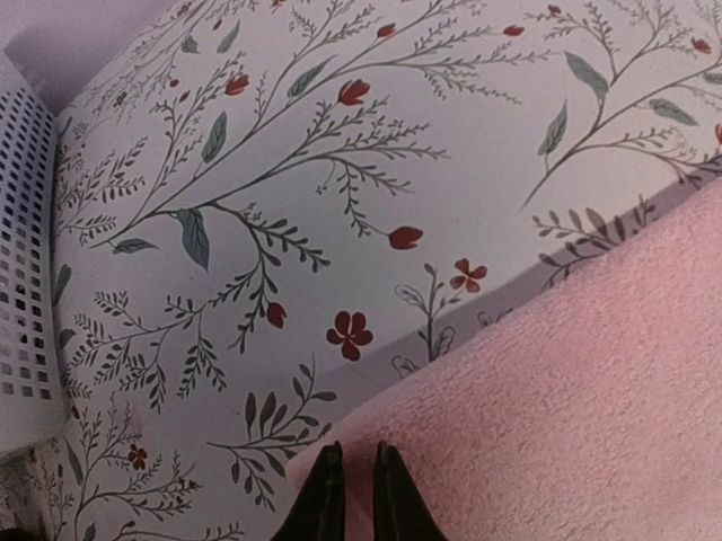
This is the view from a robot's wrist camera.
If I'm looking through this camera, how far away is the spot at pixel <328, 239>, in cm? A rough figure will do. The camera is 15cm from the spot at pixel <328, 239>.
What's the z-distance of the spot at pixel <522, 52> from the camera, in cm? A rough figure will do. About 14cm.
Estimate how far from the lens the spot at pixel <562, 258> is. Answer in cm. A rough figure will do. It's 12cm away.
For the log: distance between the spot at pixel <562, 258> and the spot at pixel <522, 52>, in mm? They're about 93mm apart.
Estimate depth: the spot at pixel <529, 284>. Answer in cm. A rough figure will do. Looks like 12cm.
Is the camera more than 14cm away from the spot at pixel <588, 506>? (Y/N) N
